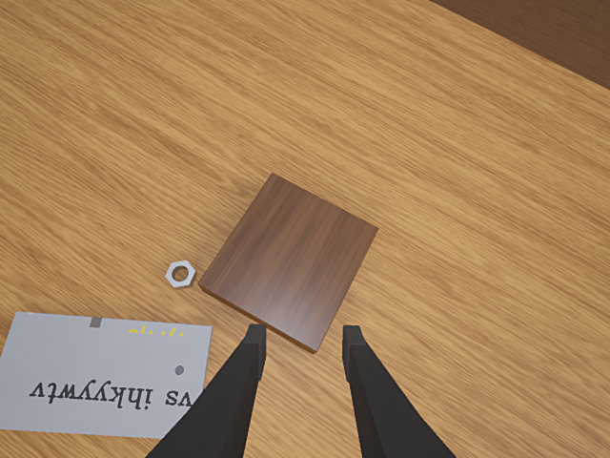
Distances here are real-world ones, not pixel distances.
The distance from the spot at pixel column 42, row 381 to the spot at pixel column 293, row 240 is 19 cm.
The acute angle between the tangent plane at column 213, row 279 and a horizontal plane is 0 degrees.
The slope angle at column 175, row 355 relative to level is 0 degrees.
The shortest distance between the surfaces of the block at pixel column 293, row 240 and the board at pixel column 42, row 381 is 2 cm.
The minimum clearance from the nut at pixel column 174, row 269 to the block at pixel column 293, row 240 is 1 cm.
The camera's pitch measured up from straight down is 22 degrees.
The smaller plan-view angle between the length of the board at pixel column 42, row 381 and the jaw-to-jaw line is 3 degrees.
